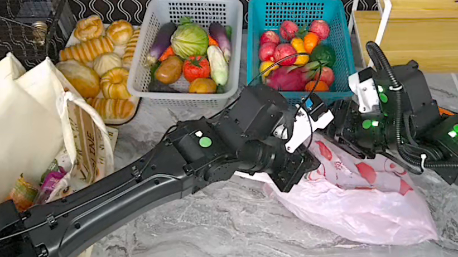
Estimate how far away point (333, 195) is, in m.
0.684
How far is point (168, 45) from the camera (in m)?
1.118
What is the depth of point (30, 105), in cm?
80.2
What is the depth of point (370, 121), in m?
0.647
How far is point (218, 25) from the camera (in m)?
1.199
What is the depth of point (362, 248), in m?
0.851
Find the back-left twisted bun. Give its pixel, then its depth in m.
(88, 27), 1.185 m
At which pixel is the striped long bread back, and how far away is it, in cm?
(83, 52), 113.1 cm
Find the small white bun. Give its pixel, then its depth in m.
(103, 62), 1.097 m
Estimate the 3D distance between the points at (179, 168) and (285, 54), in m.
0.619
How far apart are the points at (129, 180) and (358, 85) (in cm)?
41.5
